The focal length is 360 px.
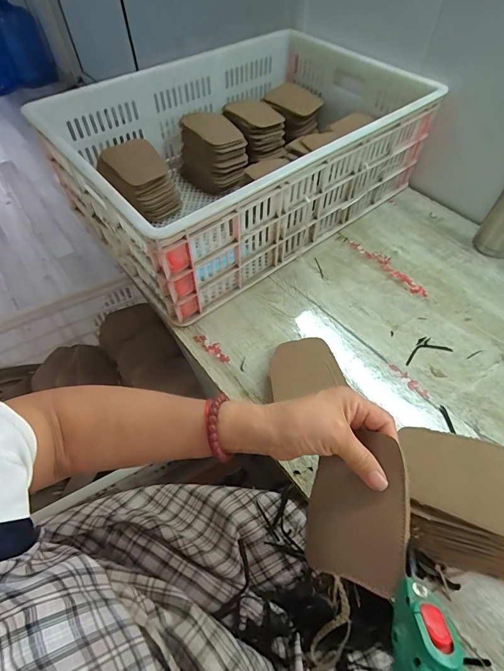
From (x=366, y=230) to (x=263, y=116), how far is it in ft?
1.34

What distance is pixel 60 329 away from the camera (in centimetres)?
86.1

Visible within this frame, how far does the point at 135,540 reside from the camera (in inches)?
15.08

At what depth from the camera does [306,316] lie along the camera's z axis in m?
0.57

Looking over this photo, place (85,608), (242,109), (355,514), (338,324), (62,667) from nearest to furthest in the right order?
(62,667) → (85,608) → (355,514) → (338,324) → (242,109)

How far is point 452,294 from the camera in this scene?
23.73 inches

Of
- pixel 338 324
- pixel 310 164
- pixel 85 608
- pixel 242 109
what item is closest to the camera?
pixel 85 608

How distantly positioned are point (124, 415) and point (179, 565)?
186mm

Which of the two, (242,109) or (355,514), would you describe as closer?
(355,514)

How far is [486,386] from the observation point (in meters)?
0.50

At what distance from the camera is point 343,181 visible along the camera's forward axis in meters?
0.61

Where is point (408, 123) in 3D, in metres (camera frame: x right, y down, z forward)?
(0.275, -0.372, 0.623)

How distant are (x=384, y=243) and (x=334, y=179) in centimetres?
16.8

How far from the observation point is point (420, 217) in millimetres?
728

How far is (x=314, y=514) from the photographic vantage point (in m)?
0.32

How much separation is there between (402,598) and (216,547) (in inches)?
8.69

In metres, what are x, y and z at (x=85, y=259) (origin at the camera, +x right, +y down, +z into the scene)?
(-0.731, -0.337, 1.565)

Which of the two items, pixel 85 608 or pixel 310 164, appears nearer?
pixel 85 608

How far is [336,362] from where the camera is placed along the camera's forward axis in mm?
510

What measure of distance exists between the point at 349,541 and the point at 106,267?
1.55 metres

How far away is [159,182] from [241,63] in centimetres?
39.5

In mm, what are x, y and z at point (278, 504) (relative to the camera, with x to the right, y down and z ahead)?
(32, 203, 426)
